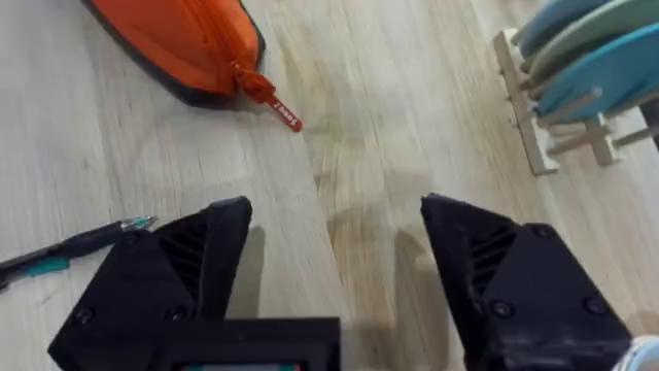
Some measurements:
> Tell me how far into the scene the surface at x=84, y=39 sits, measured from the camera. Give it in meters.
0.272 m.
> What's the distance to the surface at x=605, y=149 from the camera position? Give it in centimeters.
32.1 cm.
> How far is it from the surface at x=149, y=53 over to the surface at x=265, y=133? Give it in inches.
3.6 in.
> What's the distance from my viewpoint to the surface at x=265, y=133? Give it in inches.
11.1 in.
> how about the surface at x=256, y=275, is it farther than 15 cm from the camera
Yep.
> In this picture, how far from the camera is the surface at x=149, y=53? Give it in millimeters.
246 mm.
